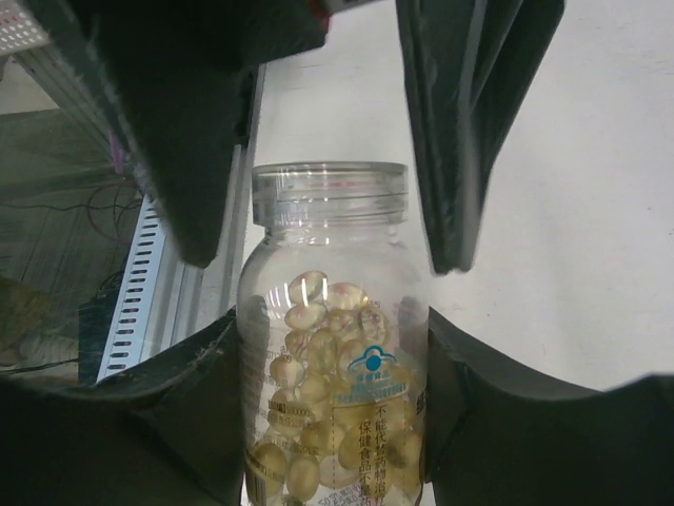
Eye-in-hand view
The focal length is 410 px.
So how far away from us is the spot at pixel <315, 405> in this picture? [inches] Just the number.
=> 4
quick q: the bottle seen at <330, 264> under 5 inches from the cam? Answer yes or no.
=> yes
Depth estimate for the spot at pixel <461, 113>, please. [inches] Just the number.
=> 3
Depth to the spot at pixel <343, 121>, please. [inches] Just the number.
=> 19
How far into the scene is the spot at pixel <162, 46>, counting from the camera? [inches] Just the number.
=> 4
